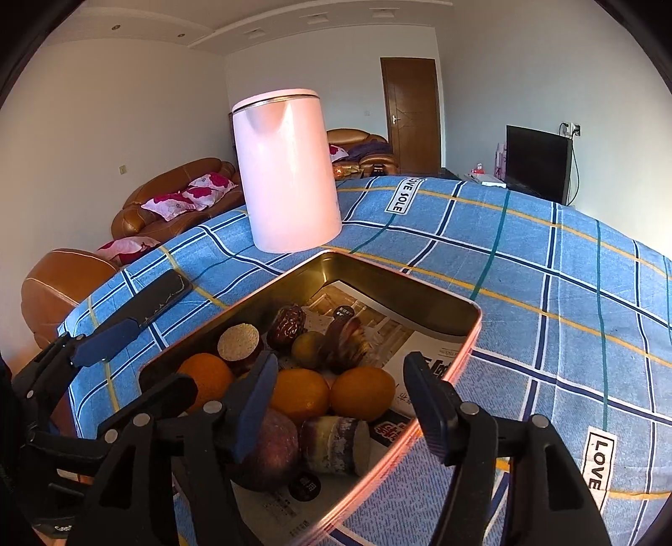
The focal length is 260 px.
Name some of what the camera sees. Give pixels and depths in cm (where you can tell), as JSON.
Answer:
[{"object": "blue-checked tabletop", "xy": [567, 294]}, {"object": "white kettle", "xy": [288, 177], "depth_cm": 28.8}]

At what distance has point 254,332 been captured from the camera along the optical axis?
17.6 centimetres

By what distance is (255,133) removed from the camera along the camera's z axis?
0.252 meters

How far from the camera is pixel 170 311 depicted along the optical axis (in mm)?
261

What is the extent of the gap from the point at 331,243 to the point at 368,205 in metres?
0.105

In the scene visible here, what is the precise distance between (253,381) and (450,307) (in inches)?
5.44

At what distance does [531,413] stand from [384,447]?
10.4cm

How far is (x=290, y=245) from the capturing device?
335 millimetres

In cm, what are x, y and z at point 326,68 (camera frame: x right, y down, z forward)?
(-19.7, -338.3, 287.3)

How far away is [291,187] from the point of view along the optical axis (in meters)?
0.296

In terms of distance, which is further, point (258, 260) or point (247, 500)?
point (258, 260)

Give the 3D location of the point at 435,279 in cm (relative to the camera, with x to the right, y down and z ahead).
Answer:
(9.9, -1.0, 25.2)

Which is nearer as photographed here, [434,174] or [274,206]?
[274,206]

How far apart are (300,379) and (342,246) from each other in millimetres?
222

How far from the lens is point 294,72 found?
290.5 cm

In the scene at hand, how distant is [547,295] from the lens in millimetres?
208

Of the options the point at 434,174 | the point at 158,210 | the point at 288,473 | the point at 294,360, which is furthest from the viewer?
the point at 434,174

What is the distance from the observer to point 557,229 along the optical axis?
0.799 feet
